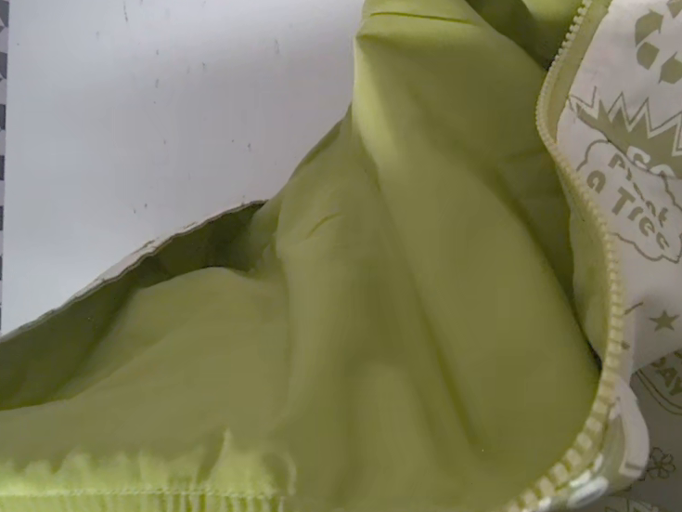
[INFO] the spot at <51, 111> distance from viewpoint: 614 millimetres
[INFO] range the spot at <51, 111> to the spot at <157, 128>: 168 millimetres
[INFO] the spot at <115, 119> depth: 548 millimetres
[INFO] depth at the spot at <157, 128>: 507 millimetres
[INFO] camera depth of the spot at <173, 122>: 492 millimetres
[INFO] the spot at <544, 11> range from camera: 247 millimetres
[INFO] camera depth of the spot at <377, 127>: 241 millimetres
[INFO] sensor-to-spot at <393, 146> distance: 232 millimetres
